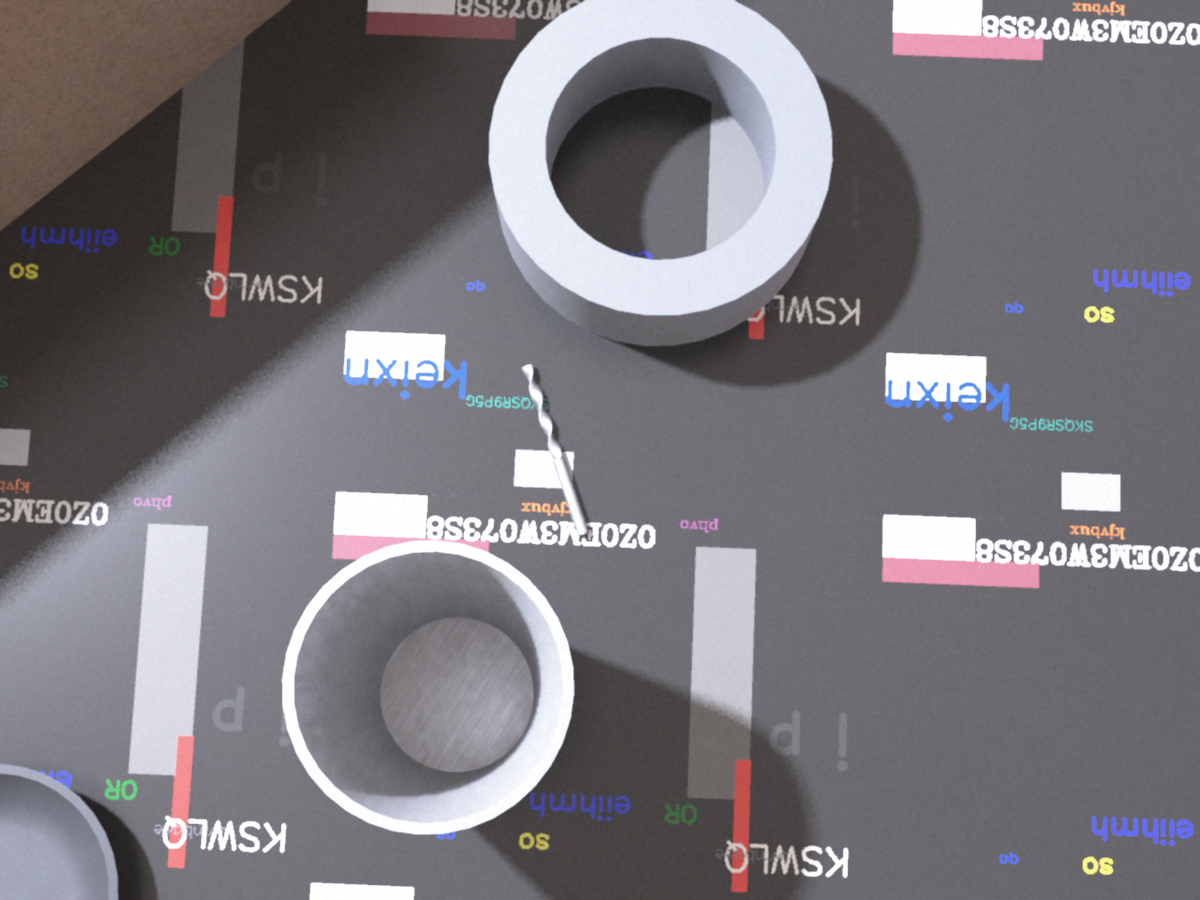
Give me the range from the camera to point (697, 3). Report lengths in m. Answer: Around 0.625 meters.
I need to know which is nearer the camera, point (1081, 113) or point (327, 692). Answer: Point (327, 692).
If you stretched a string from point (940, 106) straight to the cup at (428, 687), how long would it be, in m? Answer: Around 0.273 meters.
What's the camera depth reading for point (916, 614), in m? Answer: Around 0.642 meters.
